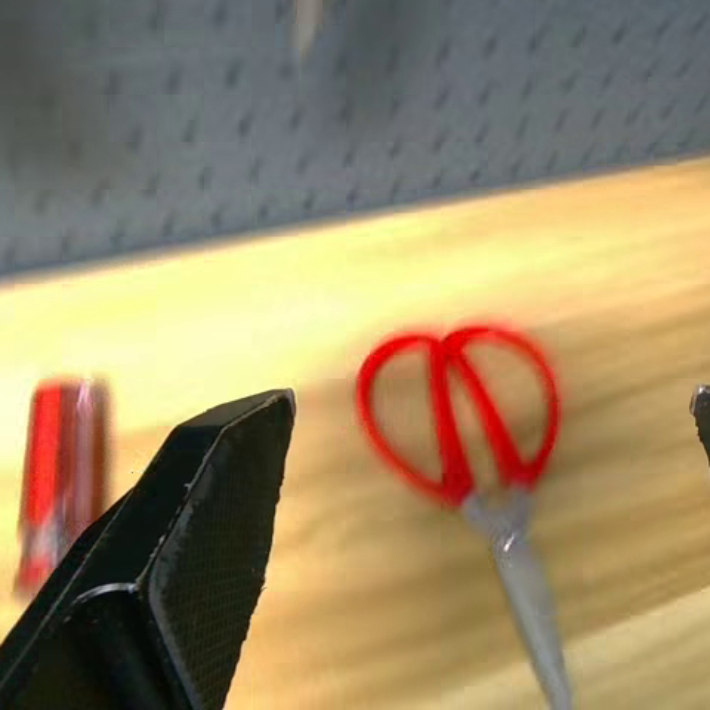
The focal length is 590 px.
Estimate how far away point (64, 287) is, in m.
0.294
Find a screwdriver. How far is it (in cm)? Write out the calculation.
Position in the image: (58, 459)
Endpoints: (23, 485), (106, 491)
Apparent size = √((106 − 23)² + (491 − 485)²) = 83 px
True size ≈ 3.1 cm
Depth = focal length × true size ÷ apparent size = 590 × 3.1 ÷ 83 = 22.0 cm
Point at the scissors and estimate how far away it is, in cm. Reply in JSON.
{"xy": [448, 441], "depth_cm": 24.4}
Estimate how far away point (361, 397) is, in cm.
25.6
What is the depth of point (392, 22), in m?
0.272
